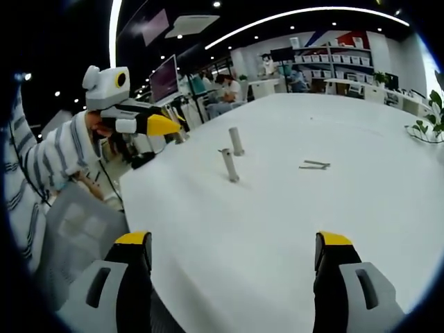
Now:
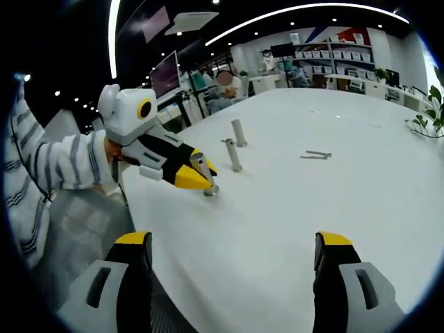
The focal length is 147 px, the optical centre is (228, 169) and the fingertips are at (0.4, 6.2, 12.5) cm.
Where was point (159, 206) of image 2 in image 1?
[156, 211]
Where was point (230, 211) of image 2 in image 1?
[228, 217]
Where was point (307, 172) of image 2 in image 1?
[305, 182]
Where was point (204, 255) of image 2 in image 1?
[201, 260]
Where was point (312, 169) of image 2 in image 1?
[311, 179]
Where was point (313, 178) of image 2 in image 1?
[311, 189]
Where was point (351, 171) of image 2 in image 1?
[350, 180]
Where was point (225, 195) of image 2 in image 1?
[223, 202]
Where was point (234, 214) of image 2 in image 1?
[232, 221]
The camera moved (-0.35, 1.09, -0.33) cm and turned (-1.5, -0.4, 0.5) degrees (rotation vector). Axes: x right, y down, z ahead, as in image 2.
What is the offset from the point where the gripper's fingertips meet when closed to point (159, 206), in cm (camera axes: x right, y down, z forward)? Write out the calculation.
In image 1: (156, 211)
Lens distortion: too large to triangulate
Depth by eye ≈ 25.1 cm
Right of the camera ≈ -13.2 cm
Down from the camera ≈ 7.0 cm
From the fingertips = (right, down, depth) − fingertips = (-13.2, 7.0, 25.1) − (0.4, 6.2, 12.5) = (-13.6, 0.8, 12.6) cm
Is that point where the fingertips would close? no
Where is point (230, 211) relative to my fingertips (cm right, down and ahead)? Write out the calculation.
In image 1: (228, 217)
Lens distortion: small
With the camera's turn undone = (228, 217) rotated by (1.5, 0.4, -0.5) degrees = (229, 213)
Shift in y = 213 − 211 = 2 px, too small to triangulate
Depth by eye ≈ 20.1 cm
Right of the camera = (x − centre x) × depth / focal length = (230 − 228) × 20.1 / 147 = 0.3 cm
Down from the camera = (y − centre y) × depth / focal length = (211 − 169) × 20.1 / 147 = 5.7 cm
From the fingertips = (right, down, depth) − fingertips = (0.3, 5.7, 20.1) − (0.4, 6.2, 12.5) = (-0.1, -0.5, 7.6) cm
Is that point where the fingertips would close? no
